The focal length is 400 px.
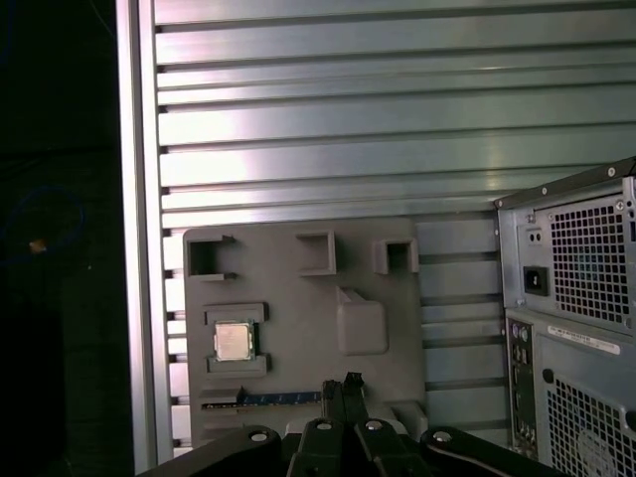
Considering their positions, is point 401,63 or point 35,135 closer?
point 401,63

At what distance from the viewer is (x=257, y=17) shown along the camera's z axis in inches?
15.09

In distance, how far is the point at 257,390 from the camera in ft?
1.198

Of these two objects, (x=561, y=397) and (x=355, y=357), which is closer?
(x=561, y=397)

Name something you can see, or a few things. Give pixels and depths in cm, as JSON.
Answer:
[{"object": "pale strip", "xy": [584, 339], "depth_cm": 25.2}]

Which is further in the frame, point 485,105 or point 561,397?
point 485,105

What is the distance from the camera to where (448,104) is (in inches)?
14.96

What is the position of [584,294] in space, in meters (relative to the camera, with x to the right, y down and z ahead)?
(0.190, 0.036, 0.276)

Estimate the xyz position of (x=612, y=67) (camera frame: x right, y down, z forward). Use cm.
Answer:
(28.9, -17.3, 38.0)

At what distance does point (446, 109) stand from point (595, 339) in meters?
0.239

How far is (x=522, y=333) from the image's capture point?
1.109ft

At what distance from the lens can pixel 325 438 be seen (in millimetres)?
102

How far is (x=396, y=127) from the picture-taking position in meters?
0.380

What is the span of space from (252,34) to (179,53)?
75mm

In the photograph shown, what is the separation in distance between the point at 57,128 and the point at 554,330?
1462 millimetres

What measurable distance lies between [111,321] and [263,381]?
1.050 m

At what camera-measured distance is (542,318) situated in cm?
30.7

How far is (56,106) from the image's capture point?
1.255 m
